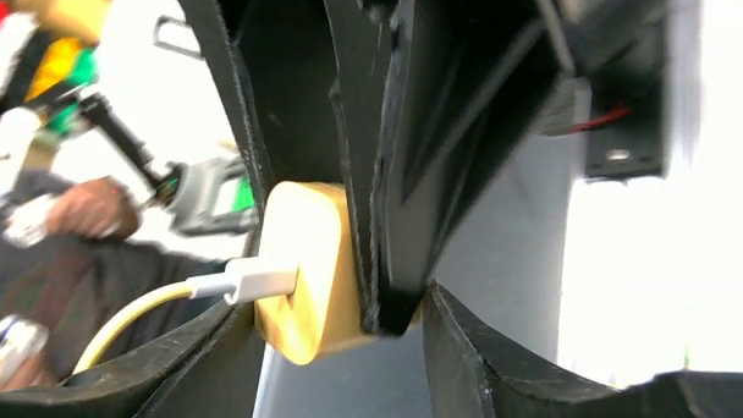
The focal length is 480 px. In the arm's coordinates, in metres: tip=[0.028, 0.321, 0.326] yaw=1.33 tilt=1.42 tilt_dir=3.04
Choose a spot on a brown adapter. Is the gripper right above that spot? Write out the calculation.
Brown adapter: pixel (309, 324)
Going straight down, the gripper lands at: (650, 402)
Offset right in the picture ≈ 0.017 m (measured parallel to the ground, though from here the point appears left of the landing spot)
Offset up in the picture ≈ -0.020 m (measured parallel to the ground, though from here the point appears above the landing spot)
Picture right, in the arm's axes = (cos(yaw), sin(yaw)) = (cos(1.33), sin(1.33)) = (0.238, 0.971)
Picture up, in the arm's axes = (-sin(yaw), cos(yaw)) = (-0.971, 0.238)
Move = offset right × picture right + offset up × picture up = 0.017 × (0.238, 0.971) + (-0.020) × (-0.971, 0.238) = (0.023, 0.012) m
New position = tip + move = (0.028, 0.321) + (0.023, 0.012) = (0.051, 0.333) m
Length of the move = √(0.023² + 0.012²) = 0.026 m
Lined up (within 0.02 m)? 0.026 ≥ 0.02, so no
